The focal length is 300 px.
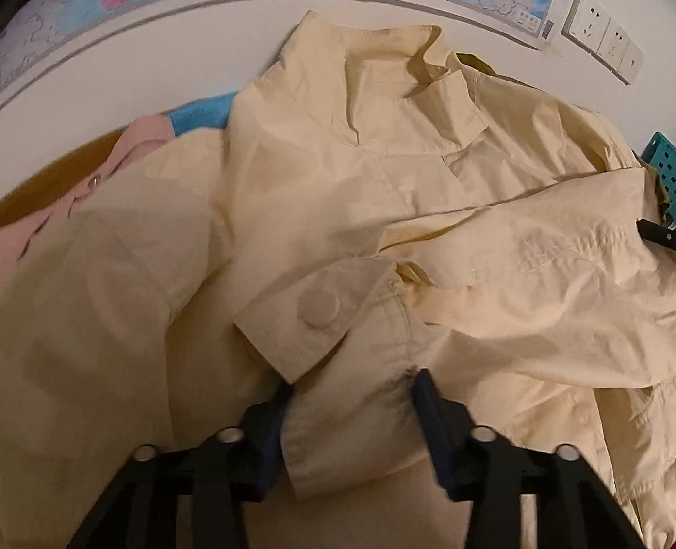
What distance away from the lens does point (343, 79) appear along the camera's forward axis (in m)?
0.187

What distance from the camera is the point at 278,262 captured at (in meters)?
0.152

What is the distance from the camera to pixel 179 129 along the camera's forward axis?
19.8cm

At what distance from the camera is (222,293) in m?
0.139

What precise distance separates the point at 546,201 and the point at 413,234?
127mm

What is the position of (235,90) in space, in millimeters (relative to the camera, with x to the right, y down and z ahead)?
(-89, -159, 208)

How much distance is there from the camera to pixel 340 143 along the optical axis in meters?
0.192

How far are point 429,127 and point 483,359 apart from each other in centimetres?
19.1

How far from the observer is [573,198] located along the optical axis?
18.3 cm

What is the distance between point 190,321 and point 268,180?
0.090m

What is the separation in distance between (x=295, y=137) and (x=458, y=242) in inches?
4.69

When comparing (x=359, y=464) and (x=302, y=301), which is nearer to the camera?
(x=359, y=464)

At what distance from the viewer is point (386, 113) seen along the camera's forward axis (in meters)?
0.208

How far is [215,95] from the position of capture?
0.205m

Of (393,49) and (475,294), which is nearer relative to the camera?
(475,294)

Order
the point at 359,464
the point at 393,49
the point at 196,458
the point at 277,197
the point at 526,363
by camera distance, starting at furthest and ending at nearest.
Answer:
the point at 393,49, the point at 277,197, the point at 526,363, the point at 359,464, the point at 196,458

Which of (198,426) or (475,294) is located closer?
(198,426)

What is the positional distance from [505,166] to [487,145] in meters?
0.024

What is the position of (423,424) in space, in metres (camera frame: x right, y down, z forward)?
(0.027, 0.048, 0.083)

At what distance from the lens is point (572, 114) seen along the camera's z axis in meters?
0.165

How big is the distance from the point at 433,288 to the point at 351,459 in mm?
86

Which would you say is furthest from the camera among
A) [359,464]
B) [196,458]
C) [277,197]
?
[277,197]

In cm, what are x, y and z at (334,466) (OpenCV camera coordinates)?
(-0.2, 6.8, 9.0)
